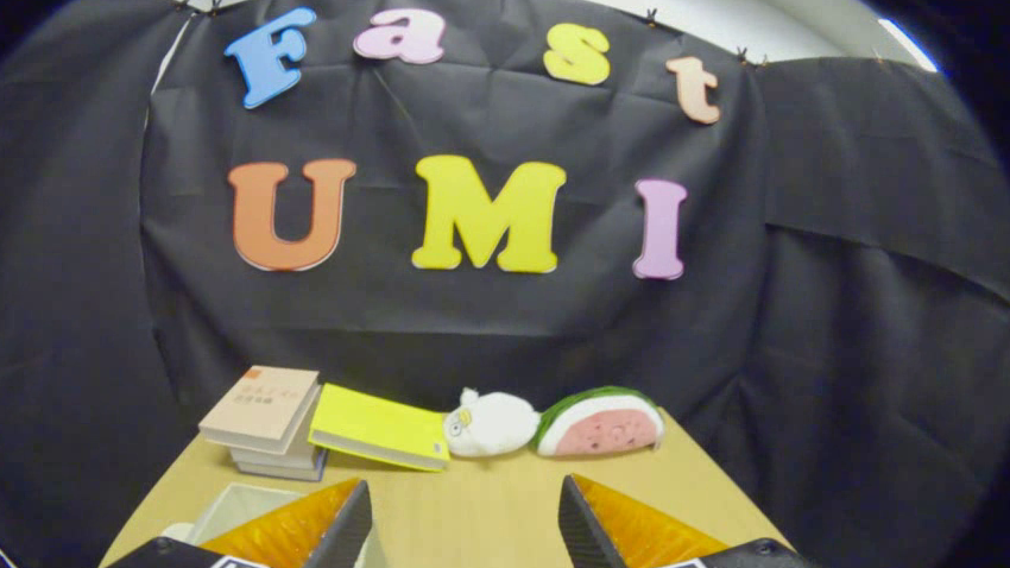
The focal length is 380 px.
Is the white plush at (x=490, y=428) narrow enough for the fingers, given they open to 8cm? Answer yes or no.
no
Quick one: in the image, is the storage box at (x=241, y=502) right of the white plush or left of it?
left
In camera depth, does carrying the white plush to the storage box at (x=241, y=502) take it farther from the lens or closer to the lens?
closer
